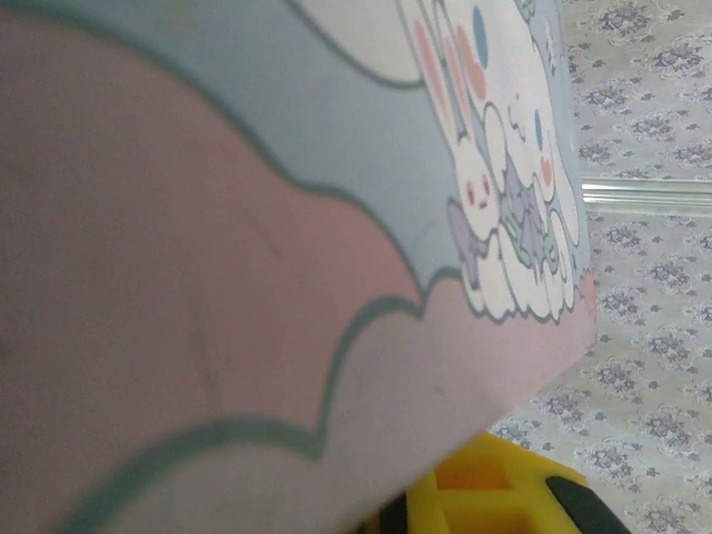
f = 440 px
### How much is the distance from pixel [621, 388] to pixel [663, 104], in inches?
Around 15.5 inches.

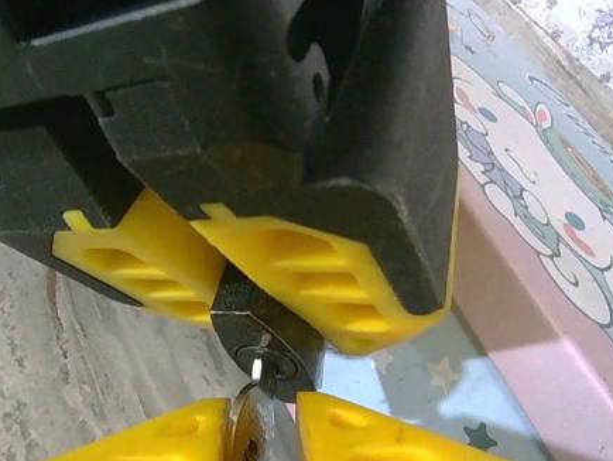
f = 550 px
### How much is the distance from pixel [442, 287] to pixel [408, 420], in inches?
Around 2.0 inches.

